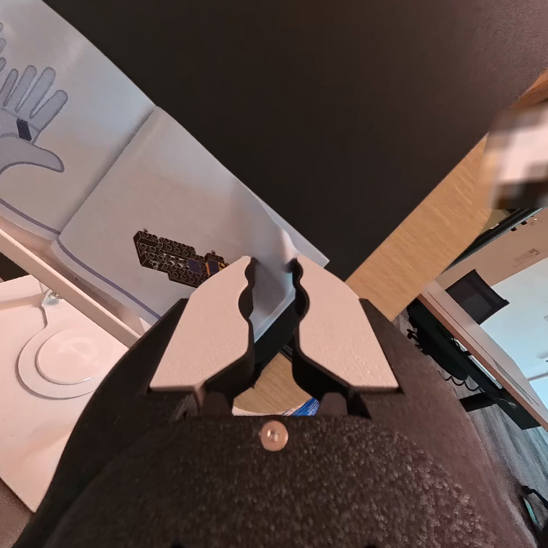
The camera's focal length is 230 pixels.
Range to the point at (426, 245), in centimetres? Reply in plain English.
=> The depth of the point at (426, 245) is 14.0 centimetres.
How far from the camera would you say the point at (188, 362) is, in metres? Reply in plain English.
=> The depth of the point at (188, 362) is 0.069 metres.
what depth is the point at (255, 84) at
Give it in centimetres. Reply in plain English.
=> In this image, the depth of the point at (255, 84) is roughly 12.3 centimetres.
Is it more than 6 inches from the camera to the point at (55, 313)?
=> yep
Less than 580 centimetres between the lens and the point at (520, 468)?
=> yep
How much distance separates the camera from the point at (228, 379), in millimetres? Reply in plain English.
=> From where the picture was taken, the point at (228, 379) is about 68 millimetres away.
